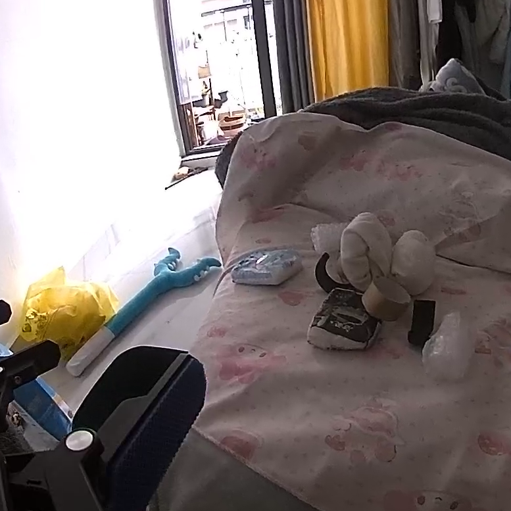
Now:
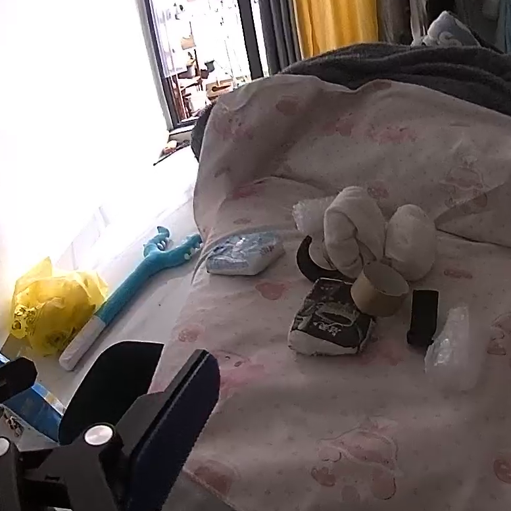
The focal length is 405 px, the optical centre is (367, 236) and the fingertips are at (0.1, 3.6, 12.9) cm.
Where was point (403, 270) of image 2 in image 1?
[406, 284]
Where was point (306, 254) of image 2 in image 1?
[323, 269]
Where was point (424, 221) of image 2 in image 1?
[426, 244]
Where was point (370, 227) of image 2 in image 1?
[380, 247]
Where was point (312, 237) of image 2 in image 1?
[329, 254]
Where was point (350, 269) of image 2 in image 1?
[361, 282]
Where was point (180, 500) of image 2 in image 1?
[206, 466]
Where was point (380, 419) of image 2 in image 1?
[384, 399]
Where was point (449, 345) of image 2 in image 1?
[443, 340]
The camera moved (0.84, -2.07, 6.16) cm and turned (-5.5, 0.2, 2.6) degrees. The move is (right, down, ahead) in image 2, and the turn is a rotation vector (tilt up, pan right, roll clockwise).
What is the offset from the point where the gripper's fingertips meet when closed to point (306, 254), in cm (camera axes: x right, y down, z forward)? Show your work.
Same point in image 1: (323, 269)
Lens distortion: small
Without the rotation = (323, 269) rotated by (5.5, -0.2, -2.6) degrees = (322, 232)
Parallax in y = 232 − 254 = -22 px
Pixels from centre = 232 − 236 = -4 px
Depth = (focal length × move down − pixels from centre × move ahead) ÷ parallax = (405 × (-2.07) − (-4) × 6.16) ÷ (-22) = (-838.35 − (-24.64)) ÷ (-22) = -813.71 ÷ (-22) = 37.0 cm
Right of the camera = (x − centre x) × depth ÷ focal length = (306 − 367) × 37.0 ÷ 405 = -5.6 cm
Down from the camera = (y − centre y) × depth ÷ focal length = (254 − 236) × 37.0 ÷ 405 = 1.6 cm
From the fingertips = (right, down, depth) − fingertips = (-5.6, 1.6, 37.0) − (0.1, 3.6, 12.9) = (-5.7, -2.0, 24.1) cm
Would the fingertips close on that exact spot? no
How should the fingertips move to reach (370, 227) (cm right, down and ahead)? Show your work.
Same point in image 1: (380, 247)
Lens distortion: small
Without the rotation = (380, 247) rotated by (5.5, -0.2, -2.6) degrees = (378, 208)
Parallax in y = 208 − 227 = -19 px
Pixels from centre = 208 − 236 = -28 px
Depth = (focal length × move down − pixels from centre × move ahead) ÷ parallax = (405 × (-2.07) − (-28) × 6.16) ÷ (-19) = (-838.35 − (-172.48)) ÷ (-19) = -665.87 ÷ (-19) = 35.0 cm
Right of the camera = (x − centre x) × depth ÷ focal length = (370 − 367) × 35.0 ÷ 405 = 0.3 cm
Down from the camera = (y − centre y) × depth ÷ focal length = (227 − 236) × 35.0 ÷ 405 = -0.8 cm
From the fingertips = (right, down, depth) − fingertips = (0.3, -0.8, 35.0) − (0.1, 3.6, 12.9) = (0.2, -4.4, 22.1) cm
Would the fingertips close on that exact spot? no
